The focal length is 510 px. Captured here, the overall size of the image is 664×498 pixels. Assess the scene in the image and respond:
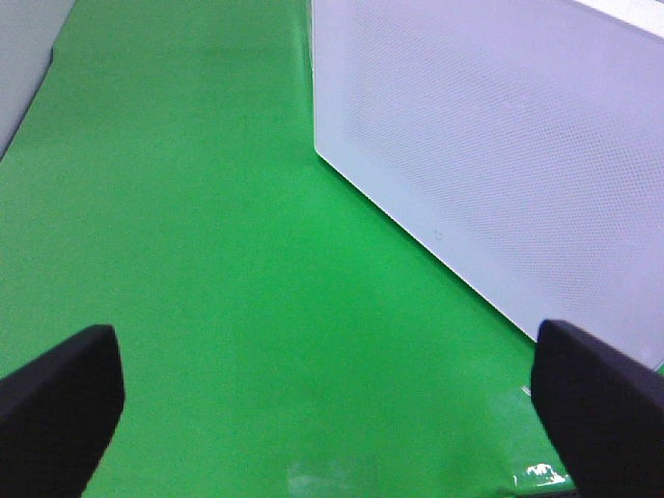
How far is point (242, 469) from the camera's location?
341 mm

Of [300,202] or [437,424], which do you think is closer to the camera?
[437,424]

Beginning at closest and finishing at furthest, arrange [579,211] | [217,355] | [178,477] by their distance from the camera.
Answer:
[579,211], [178,477], [217,355]

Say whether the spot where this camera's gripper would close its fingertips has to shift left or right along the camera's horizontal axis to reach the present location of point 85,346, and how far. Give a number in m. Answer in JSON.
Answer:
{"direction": "left", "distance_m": 0.049}

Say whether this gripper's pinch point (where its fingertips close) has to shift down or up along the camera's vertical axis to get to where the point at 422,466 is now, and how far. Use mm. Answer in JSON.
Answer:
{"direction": "down", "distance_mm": 127}

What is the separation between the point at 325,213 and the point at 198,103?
0.247 m

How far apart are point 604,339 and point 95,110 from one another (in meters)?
0.583

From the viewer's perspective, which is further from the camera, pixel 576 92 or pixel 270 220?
pixel 270 220

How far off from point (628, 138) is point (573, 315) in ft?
0.451

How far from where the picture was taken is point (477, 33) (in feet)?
1.007

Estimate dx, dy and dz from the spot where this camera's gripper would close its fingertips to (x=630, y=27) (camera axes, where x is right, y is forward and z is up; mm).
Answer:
(136, 112, 121)

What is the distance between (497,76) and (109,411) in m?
0.278

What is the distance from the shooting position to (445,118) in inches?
14.30

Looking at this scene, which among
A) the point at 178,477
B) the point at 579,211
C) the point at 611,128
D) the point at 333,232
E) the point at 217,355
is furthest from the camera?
the point at 333,232

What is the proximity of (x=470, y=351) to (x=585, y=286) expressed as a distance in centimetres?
10.8

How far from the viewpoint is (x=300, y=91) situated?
0.647m

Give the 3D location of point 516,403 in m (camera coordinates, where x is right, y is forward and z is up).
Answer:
(0.134, 0.371, -0.127)

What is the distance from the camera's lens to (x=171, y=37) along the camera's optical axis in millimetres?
744

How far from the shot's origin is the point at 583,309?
13.23 inches

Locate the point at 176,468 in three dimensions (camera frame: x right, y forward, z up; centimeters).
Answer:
(-10.1, 34.2, -16.0)

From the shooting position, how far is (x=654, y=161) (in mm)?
252

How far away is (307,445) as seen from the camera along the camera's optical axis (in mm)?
351

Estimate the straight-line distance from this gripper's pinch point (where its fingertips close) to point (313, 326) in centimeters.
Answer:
29.9

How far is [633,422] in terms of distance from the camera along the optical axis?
8.7cm

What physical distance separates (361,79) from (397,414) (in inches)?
10.42

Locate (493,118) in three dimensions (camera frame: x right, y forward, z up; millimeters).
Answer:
(104, 327, 68)

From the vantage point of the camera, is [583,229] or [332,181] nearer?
[583,229]
